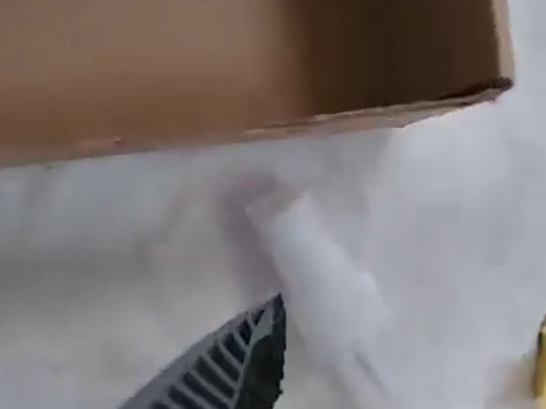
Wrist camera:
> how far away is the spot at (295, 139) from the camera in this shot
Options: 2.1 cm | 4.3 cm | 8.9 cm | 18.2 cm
18.2 cm
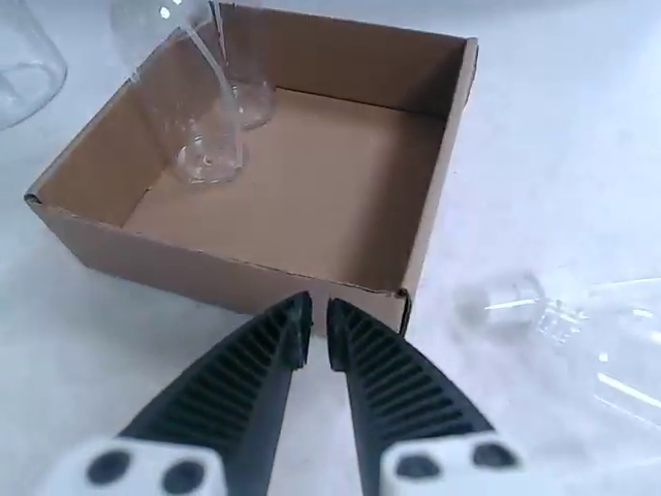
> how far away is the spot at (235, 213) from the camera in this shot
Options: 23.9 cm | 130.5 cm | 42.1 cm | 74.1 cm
23.9 cm
